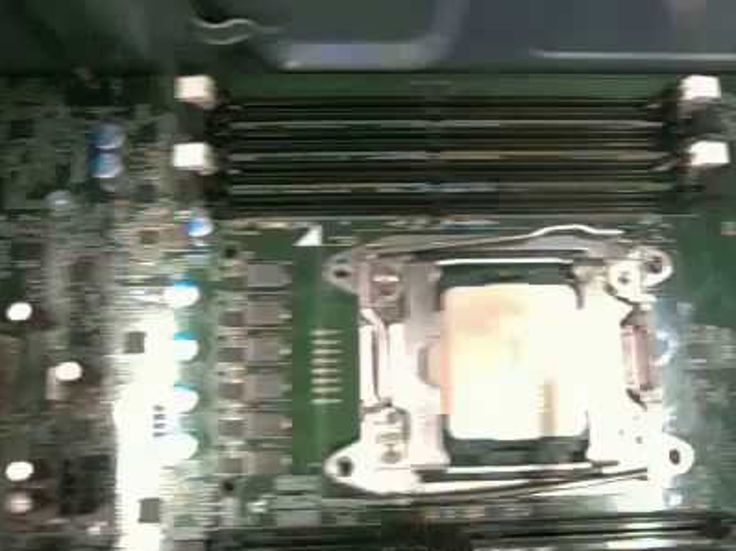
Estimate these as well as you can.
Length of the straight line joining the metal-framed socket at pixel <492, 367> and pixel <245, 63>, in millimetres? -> 113
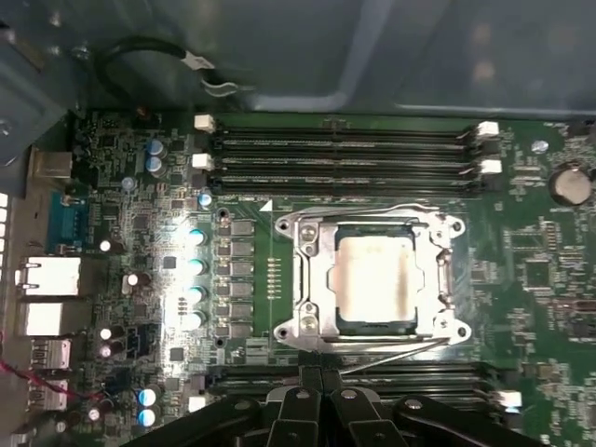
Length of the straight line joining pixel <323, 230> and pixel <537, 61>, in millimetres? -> 123
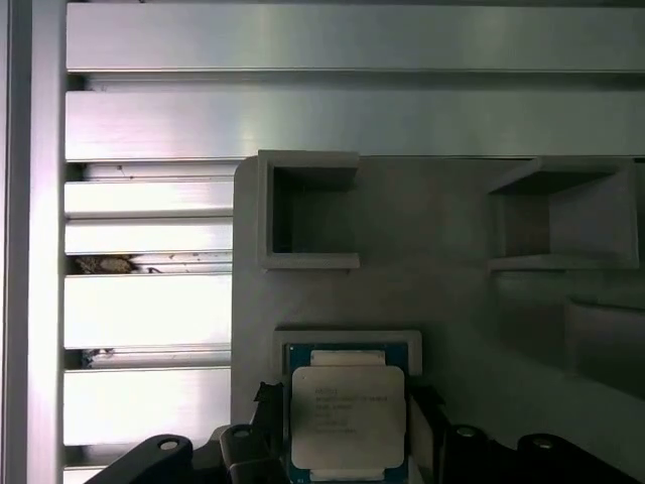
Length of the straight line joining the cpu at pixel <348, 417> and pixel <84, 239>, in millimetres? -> 132
